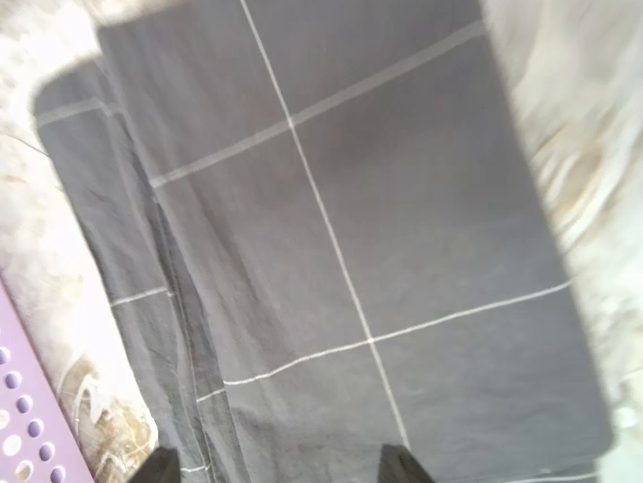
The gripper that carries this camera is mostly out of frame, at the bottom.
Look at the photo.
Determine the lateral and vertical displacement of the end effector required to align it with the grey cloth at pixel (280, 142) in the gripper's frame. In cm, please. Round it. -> 0 to the left; 5 up
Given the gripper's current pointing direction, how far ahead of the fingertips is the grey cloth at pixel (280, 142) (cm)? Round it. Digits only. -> 12
